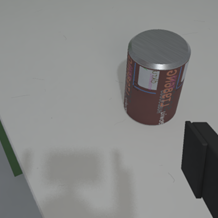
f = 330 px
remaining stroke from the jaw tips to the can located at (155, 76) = 25.0 cm
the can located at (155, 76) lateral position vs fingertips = 8.1 cm to the right
